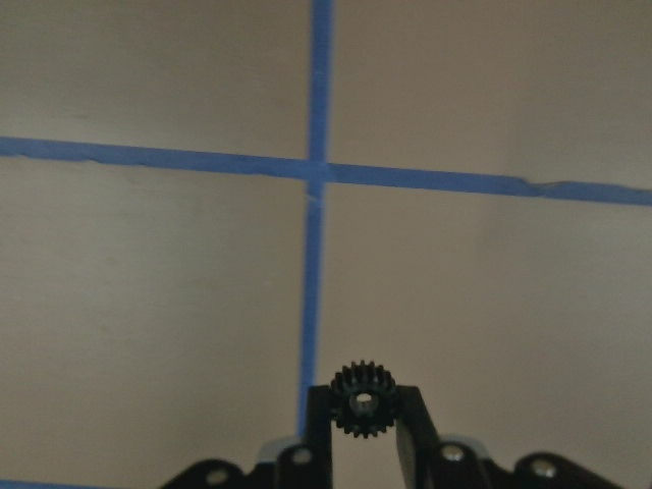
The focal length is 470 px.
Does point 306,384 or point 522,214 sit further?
point 306,384

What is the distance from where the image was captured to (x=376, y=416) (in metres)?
0.149

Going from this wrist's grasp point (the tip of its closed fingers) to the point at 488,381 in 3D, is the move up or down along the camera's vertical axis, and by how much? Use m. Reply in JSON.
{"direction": "down", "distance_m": 0.025}

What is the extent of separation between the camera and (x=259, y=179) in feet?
0.809

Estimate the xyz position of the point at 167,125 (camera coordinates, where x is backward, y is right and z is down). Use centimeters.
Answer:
(-23.8, -8.0, -6.0)

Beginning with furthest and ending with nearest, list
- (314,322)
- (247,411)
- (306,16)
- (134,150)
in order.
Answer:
(247,411) > (314,322) > (134,150) > (306,16)

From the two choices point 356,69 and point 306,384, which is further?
point 306,384

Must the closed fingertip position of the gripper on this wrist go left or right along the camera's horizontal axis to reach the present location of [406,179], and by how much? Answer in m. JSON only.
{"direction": "right", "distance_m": 0.029}

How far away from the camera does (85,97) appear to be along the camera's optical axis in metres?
0.233

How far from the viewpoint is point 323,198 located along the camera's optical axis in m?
0.249

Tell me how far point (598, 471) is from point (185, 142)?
0.334 meters

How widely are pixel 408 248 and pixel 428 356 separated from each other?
0.236ft

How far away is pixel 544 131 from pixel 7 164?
0.906 feet

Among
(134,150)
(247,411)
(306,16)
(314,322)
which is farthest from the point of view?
(247,411)

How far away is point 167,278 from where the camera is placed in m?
0.269

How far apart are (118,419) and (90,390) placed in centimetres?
2.7

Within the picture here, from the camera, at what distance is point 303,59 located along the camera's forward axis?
0.224 m

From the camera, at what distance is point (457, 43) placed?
0.220 metres

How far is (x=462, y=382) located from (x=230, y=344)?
143 millimetres

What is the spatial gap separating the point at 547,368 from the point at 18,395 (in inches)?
13.15

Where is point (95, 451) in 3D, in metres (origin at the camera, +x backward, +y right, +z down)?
(-0.320, -0.157, 0.140)

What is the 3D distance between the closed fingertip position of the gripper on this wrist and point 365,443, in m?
0.167

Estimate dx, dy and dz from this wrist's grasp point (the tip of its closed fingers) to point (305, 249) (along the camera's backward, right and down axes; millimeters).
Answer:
(-100, -24, -56)

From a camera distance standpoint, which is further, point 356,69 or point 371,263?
point 371,263

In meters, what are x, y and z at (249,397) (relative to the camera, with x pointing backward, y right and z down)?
(-0.299, -0.049, 0.096)

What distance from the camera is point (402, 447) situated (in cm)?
14.4

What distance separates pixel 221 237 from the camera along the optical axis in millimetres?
259
